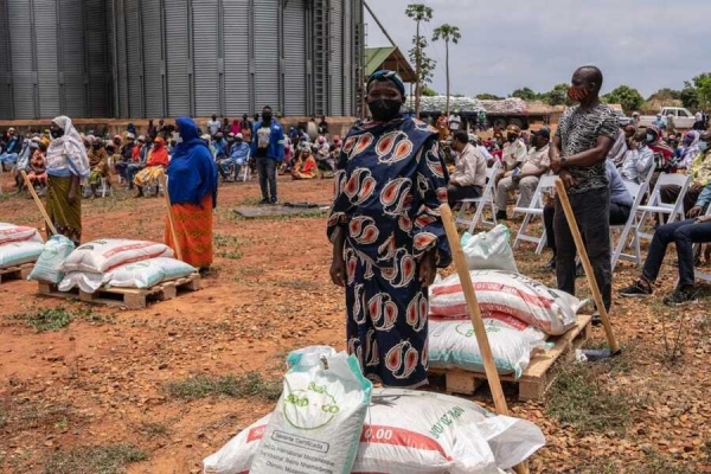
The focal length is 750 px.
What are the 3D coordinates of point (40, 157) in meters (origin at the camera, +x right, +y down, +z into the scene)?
(-7.09, -1.80, 16.81)

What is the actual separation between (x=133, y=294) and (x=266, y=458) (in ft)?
14.1

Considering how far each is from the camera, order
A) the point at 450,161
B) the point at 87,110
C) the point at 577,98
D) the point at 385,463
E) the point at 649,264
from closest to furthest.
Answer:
the point at 385,463 → the point at 577,98 → the point at 649,264 → the point at 450,161 → the point at 87,110

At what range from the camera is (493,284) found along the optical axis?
459 centimetres

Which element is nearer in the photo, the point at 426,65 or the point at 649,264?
the point at 649,264

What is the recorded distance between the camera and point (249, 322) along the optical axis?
19.9 feet

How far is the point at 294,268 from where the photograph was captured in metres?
8.35

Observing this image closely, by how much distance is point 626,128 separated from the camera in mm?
13203

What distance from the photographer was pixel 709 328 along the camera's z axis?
5367 mm

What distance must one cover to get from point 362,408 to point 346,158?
1253mm

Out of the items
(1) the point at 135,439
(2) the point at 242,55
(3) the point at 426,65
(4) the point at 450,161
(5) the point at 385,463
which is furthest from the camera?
(3) the point at 426,65

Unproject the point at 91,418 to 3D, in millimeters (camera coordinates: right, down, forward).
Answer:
(-1482, 1022, 4195)

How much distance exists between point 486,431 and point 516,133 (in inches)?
398

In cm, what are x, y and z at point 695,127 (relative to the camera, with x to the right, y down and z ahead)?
(975, -315, 2144)

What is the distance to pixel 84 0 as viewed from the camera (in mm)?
29469

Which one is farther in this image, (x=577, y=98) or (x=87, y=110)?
(x=87, y=110)

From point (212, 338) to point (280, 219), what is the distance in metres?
6.58

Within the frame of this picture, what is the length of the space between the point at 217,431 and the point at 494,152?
14.8 metres

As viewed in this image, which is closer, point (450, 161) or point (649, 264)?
point (649, 264)

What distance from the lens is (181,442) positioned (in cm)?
383

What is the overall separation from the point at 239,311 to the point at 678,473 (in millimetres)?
4000

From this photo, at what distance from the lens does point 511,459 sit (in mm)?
2793

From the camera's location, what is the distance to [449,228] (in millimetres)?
2943
